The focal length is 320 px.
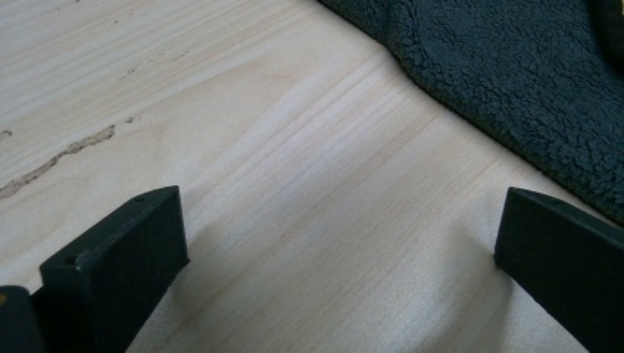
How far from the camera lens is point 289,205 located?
106 mm

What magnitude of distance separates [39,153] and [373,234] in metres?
0.120

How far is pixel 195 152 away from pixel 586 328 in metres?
0.116

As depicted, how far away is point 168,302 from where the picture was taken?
0.092 metres

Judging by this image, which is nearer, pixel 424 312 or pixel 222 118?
pixel 424 312

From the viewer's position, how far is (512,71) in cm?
12.4

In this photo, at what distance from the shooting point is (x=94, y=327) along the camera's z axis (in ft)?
0.176

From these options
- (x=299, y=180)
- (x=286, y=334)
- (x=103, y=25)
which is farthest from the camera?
(x=103, y=25)

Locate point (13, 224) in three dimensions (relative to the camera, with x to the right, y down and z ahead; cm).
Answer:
(-9.6, 1.5, 10.2)

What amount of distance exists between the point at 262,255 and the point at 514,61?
12.2 centimetres

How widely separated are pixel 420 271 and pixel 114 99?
5.05 inches

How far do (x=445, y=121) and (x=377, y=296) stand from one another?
0.070 meters

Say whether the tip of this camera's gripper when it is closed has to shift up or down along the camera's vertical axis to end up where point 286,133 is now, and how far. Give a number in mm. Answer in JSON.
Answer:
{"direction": "up", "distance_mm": 24}

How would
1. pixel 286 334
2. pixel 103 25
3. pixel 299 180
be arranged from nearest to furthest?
pixel 286 334 < pixel 299 180 < pixel 103 25

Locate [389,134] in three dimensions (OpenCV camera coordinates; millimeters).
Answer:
(29, -16, 119)

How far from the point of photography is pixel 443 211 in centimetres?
10.5

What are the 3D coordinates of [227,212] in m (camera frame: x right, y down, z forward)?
(-0.028, 0.012, 0.105)

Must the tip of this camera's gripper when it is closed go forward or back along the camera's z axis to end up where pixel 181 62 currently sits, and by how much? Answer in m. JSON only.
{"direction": "forward", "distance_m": 0.020}

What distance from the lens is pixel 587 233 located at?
0.061 m

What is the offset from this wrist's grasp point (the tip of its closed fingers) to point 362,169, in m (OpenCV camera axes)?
(0.008, -0.010, -0.001)

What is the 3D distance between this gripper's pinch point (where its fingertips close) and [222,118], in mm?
53

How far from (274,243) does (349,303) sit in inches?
1.13

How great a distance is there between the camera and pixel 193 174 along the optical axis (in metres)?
0.111

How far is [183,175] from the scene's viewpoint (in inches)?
4.34

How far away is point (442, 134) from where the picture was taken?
119mm

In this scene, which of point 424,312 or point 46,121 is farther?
point 46,121
